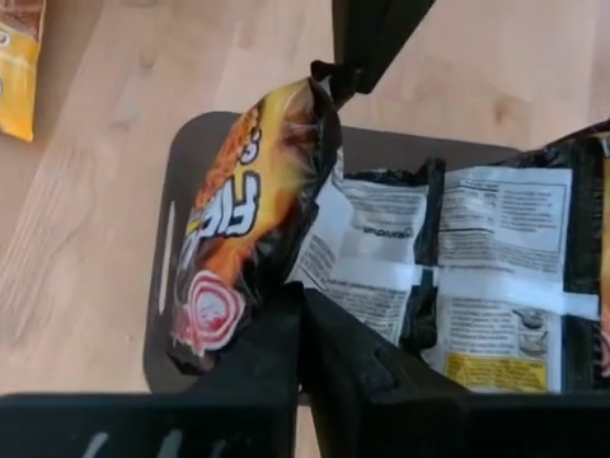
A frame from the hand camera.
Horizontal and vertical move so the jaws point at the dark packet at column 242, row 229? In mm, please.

Left by 16mm and up by 18mm.

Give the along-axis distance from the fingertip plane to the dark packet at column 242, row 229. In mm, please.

10mm.

